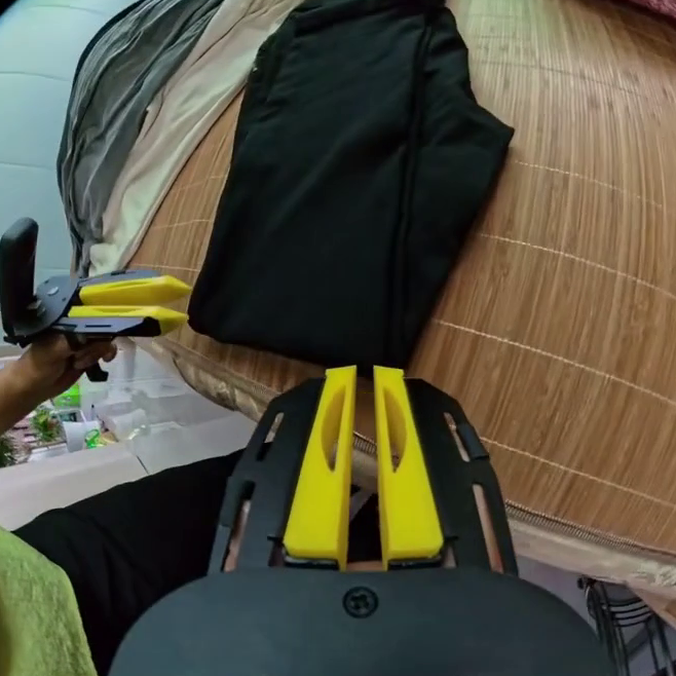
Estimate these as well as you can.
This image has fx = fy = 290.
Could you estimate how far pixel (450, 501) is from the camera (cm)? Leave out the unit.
6.1
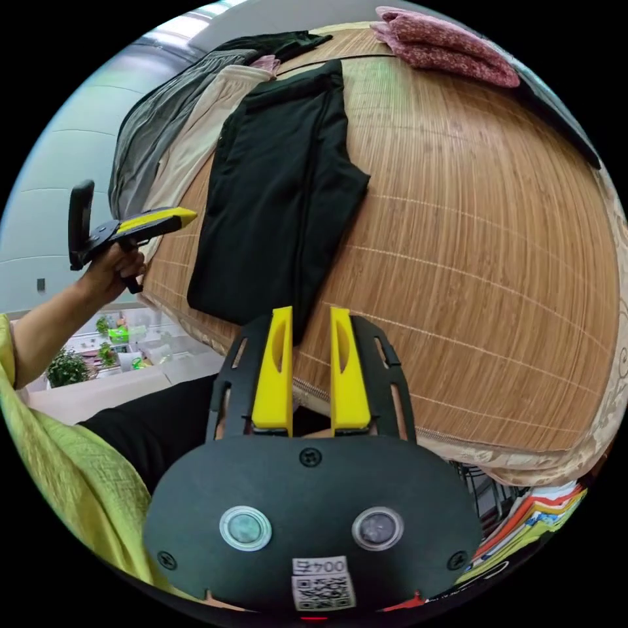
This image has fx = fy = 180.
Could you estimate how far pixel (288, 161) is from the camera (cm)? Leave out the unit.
17.0
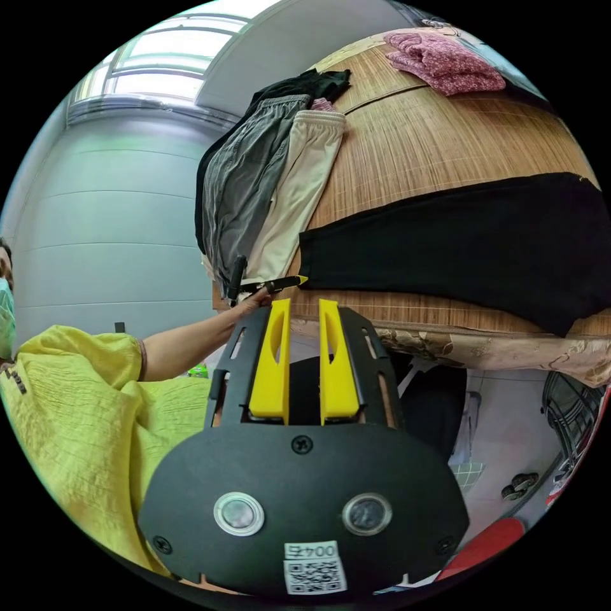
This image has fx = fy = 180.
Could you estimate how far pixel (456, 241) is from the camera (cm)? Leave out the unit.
20.9
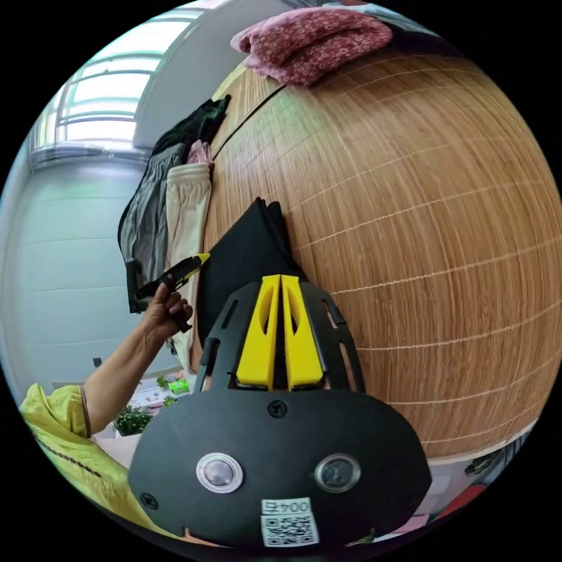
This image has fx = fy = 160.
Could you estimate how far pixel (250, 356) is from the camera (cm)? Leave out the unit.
6.6
